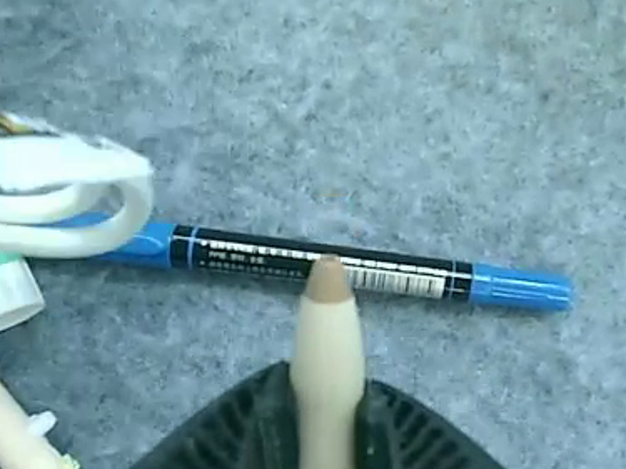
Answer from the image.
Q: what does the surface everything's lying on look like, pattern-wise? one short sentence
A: It's a mottled, speckled grey.
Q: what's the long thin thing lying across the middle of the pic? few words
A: a blue and black marker
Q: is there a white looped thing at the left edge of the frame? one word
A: Yes
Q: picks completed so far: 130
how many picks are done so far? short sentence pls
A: 130 picks have been completed so far.
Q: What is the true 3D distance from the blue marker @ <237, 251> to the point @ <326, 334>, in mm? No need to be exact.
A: around 81 millimeters
